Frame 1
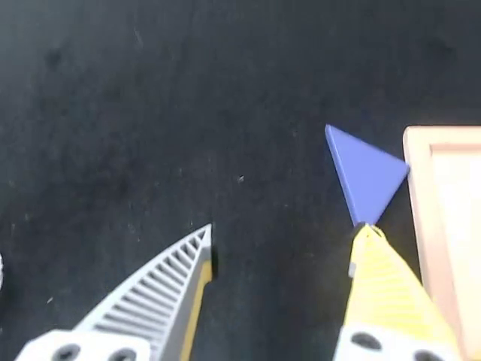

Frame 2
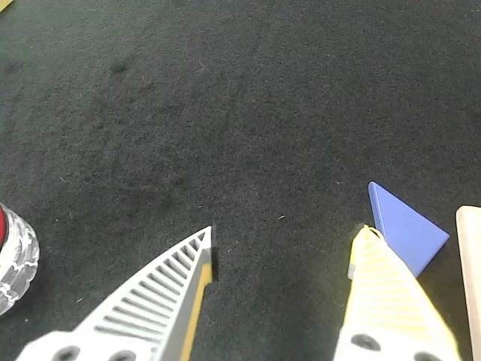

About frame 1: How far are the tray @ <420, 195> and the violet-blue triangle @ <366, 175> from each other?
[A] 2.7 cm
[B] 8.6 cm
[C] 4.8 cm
[A]
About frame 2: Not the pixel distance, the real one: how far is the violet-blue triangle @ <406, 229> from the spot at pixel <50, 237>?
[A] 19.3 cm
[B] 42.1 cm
[A]
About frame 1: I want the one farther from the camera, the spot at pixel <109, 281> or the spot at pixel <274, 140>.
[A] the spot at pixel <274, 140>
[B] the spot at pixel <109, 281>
[A]
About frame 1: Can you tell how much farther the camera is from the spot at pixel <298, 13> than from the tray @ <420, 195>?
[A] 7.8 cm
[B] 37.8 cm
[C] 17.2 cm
[A]
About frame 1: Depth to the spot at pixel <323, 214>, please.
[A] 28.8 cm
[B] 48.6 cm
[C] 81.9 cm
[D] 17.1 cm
[D]
